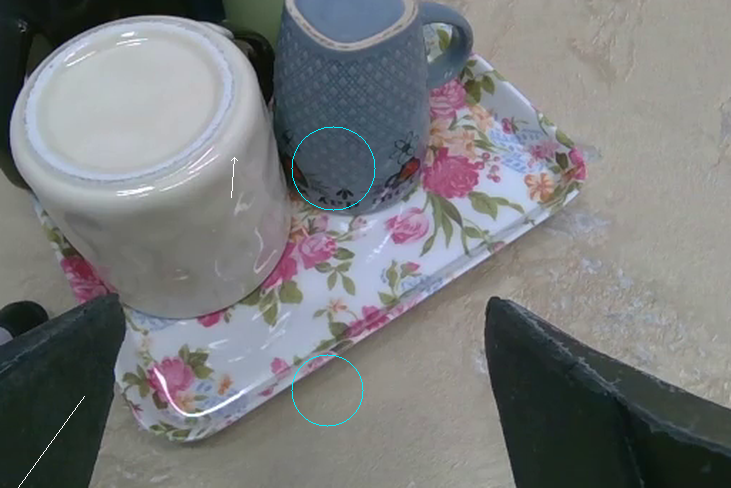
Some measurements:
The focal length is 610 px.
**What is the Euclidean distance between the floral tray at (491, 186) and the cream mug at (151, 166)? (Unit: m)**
Somewhere around 0.157 m.

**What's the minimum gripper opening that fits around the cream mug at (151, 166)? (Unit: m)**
Around 0.074 m across.

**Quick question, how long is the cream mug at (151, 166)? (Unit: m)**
That's around 0.113 m.

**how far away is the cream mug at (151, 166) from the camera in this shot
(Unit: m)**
The cream mug at (151, 166) sits about 0.181 m away.

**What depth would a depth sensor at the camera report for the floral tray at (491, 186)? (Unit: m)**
Looks like 0.276 m.

